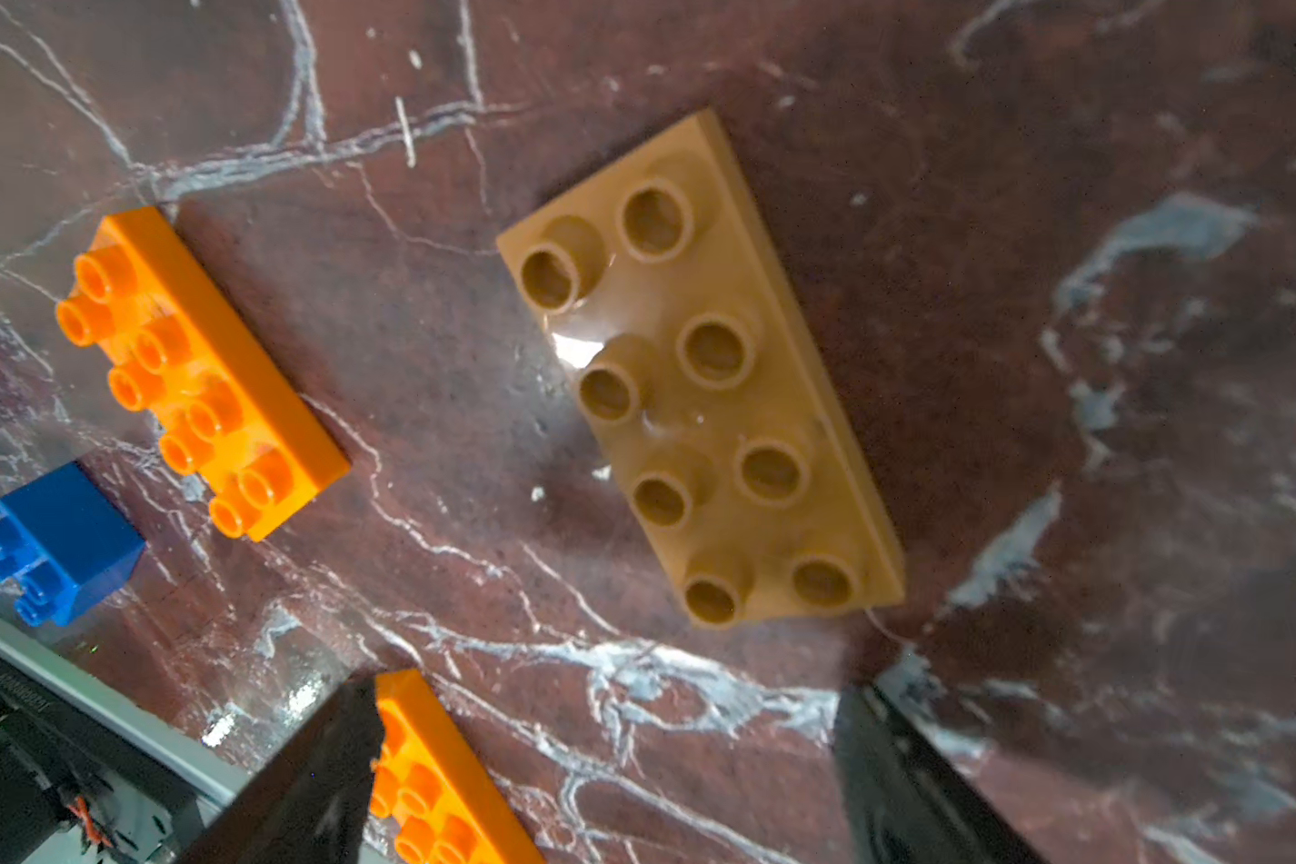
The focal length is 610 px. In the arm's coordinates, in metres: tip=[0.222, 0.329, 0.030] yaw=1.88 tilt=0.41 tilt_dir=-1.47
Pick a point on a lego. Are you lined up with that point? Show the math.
Lego: at (649, 275)
Where the gripper would land: (649, 618)
Offset right in the image: about 0.002 m
Offset up in the image: about 0.063 m
Image right, in the arm's axes = (cos(yaw), sin(yaw)) = (cos(1.88), sin(1.88)) = (-0.304, 0.953)
Image up, in the arm's axes = (-sin(yaw), cos(yaw)) = (-0.953, -0.304)
Move = offset right * image right + offset up * image up = 0.002 * (-0.304, 0.953) + 0.063 * (-0.953, -0.304) = (-0.061, -0.017) m
Target = tip + move = (0.222, 0.329) + (-0.061, -0.017) = (0.161, 0.312) m
Distance to move = sqrt((-0.061)^2 + (-0.017)^2) = 0.063 m
Lined up (within 0.02 m)? 0.063 >= 0.02, so no
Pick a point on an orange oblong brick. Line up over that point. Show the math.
Orange oblong brick: at (462, 832)
Where the gripper would land: (649, 618)
Offset right in the image: about -0.044 m
Offset up in the image: about -0.074 m
Image right, in the arm's axes = (cos(yaw), sin(yaw)) = (cos(1.88), sin(1.88)) = (-0.304, 0.953)
Image up, in the arm's axes = (-sin(yaw), cos(yaw)) = (-0.953, -0.304)
Move = offset right * image right + offset up * image up = -0.044 * (-0.304, 0.953) + (-0.074) * (-0.953, -0.304) = (0.084, -0.019) m
Target = tip + move = (0.222, 0.329) + (0.084, -0.019) = (0.306, 0.310) m
Distance to move = sqrt(0.084^2 + (-0.019)^2) = 0.086 m
Already lined up (within 0.02 m)? 0.086 >= 0.02, so no
